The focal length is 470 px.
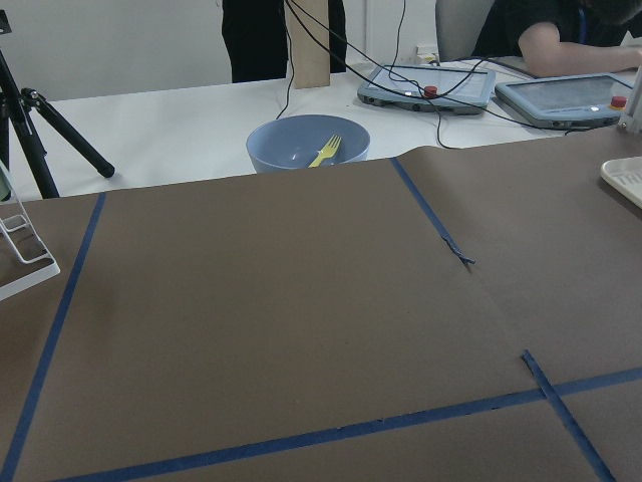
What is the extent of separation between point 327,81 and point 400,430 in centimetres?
98.3

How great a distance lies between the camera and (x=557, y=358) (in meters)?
0.384

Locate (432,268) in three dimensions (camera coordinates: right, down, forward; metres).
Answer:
(0.114, 0.025, 0.476)

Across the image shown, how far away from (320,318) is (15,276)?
12.61 inches

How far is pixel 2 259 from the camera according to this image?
503 mm

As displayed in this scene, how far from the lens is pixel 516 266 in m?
0.475

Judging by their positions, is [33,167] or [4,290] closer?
[4,290]

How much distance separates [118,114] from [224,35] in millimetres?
600

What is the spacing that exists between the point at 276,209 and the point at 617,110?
75.8cm

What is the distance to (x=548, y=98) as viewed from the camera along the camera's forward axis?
38.82 inches

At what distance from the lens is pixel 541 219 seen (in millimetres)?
537

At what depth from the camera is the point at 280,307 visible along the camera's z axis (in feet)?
1.444

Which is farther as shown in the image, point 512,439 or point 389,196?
point 389,196

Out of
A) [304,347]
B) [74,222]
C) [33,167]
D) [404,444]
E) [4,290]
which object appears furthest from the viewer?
[33,167]

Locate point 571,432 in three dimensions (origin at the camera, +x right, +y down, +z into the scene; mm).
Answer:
(179, 135, 334)

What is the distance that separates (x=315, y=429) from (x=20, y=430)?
8.73 inches

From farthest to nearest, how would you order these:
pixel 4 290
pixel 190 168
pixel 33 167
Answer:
1. pixel 190 168
2. pixel 33 167
3. pixel 4 290

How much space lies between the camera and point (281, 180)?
0.624m

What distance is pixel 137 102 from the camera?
1.128 metres

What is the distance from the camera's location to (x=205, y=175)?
2.780 ft

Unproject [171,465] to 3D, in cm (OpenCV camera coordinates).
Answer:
(-10.5, 15.4, 32.5)

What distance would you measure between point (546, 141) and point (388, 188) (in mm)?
272
